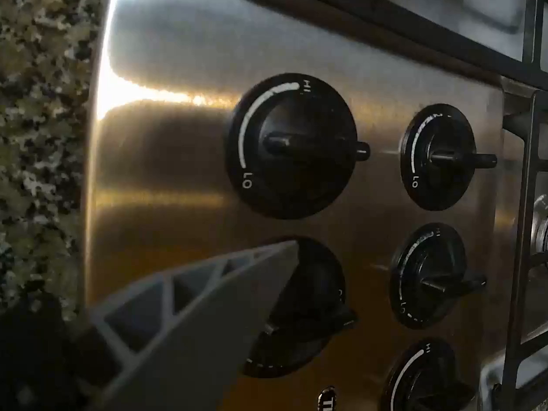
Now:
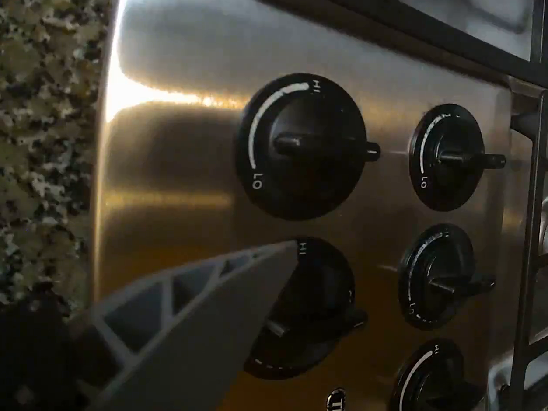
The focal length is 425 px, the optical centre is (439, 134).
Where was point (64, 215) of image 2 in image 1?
[55, 214]
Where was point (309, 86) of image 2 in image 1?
[299, 86]
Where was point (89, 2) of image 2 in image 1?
[80, 2]
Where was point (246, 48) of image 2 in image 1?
[237, 48]
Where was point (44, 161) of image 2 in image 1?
[35, 161]
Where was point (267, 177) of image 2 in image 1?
[256, 177]
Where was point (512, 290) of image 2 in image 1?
[504, 289]
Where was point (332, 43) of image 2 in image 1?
[322, 43]
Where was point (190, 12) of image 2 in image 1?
[180, 12]
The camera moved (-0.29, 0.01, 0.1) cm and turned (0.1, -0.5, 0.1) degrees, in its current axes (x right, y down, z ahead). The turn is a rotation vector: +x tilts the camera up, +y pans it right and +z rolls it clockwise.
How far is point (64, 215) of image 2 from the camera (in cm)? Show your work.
Same point in image 1: (55, 214)
Lens distortion: too large to triangulate
Depth by eye ≈ 13.4 cm
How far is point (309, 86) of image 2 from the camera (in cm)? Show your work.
Same point in image 1: (299, 86)
Lens distortion: small
Corrected for the turn = (299, 86) rotated by (-0.1, 0.5, -0.1) degrees = (303, 87)
Disparity in x = 303 − 309 = -6 px, too small to triangulate
Depth by eye ≈ 19.3 cm
